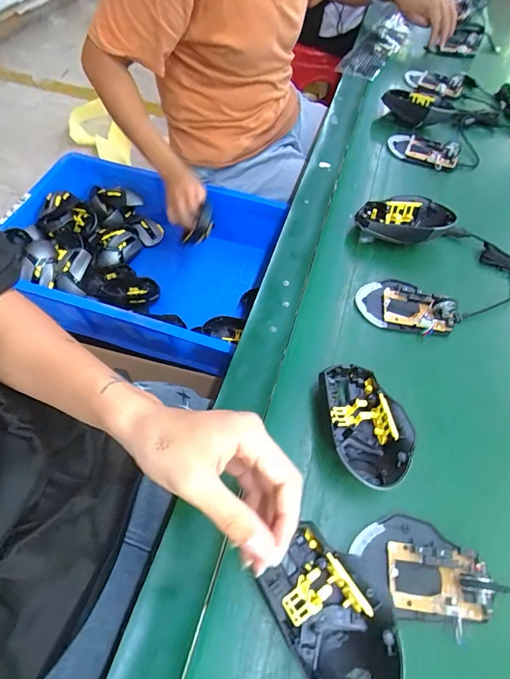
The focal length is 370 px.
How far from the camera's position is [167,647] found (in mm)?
265

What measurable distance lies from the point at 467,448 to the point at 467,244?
275 mm

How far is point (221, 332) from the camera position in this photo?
0.716 meters

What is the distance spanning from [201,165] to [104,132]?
1184mm

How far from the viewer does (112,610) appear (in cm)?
35.8

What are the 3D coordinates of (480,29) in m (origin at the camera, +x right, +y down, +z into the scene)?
(0.481, -0.662, 0.785)

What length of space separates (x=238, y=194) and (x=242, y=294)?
8.78 inches

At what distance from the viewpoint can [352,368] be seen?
363mm

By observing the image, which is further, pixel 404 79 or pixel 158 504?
pixel 404 79

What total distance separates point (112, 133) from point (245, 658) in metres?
1.920

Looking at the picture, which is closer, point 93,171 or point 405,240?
point 405,240

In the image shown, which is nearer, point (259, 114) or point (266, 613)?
point (266, 613)

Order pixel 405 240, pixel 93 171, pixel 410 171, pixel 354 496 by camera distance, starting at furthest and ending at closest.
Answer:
pixel 93 171, pixel 410 171, pixel 405 240, pixel 354 496

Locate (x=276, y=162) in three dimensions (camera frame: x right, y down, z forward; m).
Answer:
(0.048, -0.398, 0.825)

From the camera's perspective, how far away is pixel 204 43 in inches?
26.29

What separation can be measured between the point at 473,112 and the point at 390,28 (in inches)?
12.93

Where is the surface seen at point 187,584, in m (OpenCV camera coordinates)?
(-0.052, 0.190, 0.285)

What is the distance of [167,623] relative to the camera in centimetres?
27.2

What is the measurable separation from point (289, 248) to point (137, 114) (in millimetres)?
449

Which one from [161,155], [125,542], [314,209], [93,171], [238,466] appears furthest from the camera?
[93,171]

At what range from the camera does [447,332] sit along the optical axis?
41.2cm

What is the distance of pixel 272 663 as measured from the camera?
0.875ft

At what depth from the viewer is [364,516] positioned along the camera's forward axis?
316 mm
